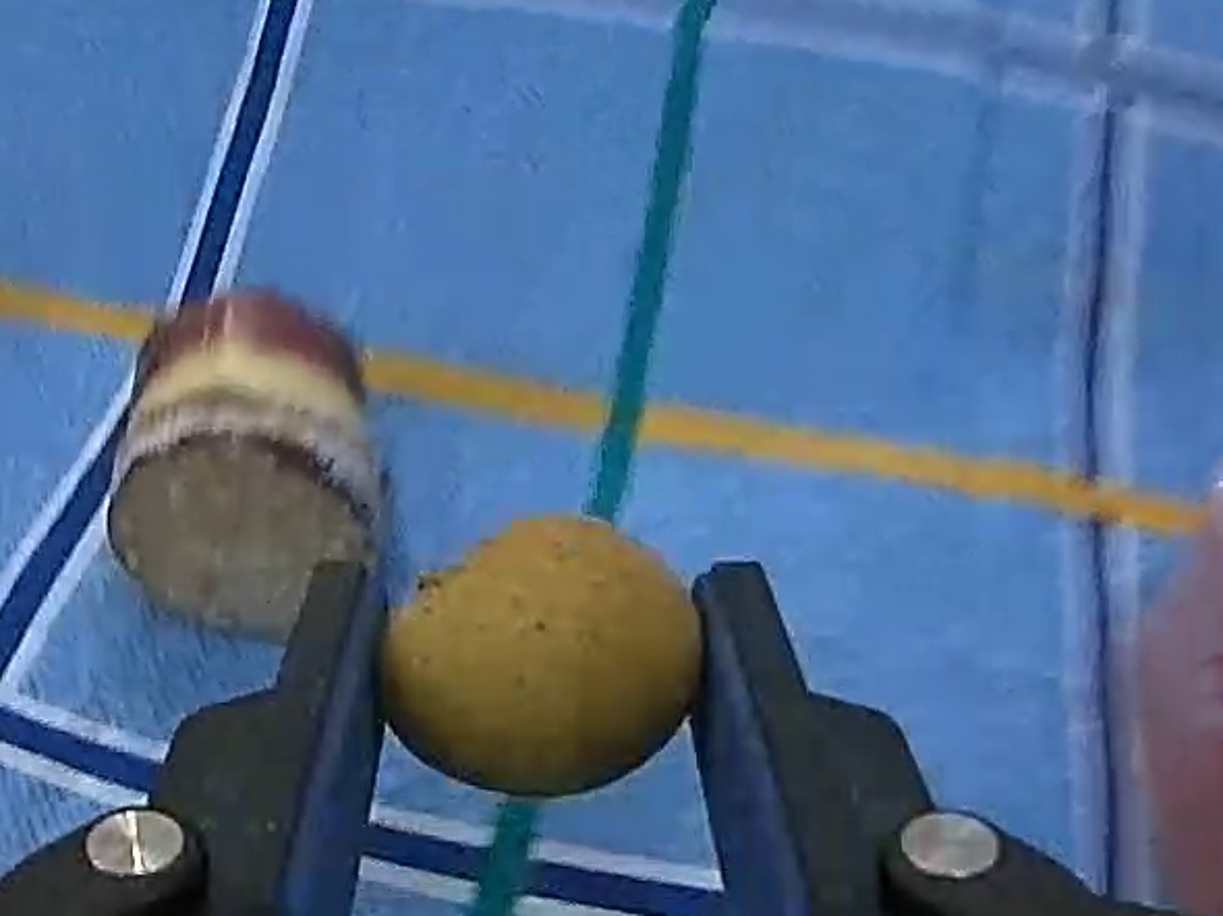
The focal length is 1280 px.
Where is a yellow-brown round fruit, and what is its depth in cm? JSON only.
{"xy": [539, 664], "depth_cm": 10.3}
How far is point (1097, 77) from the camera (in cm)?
21.4
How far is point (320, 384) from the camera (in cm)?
16.4
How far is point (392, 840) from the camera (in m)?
0.145
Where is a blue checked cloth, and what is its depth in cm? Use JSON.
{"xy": [1070, 168], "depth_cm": 21.1}
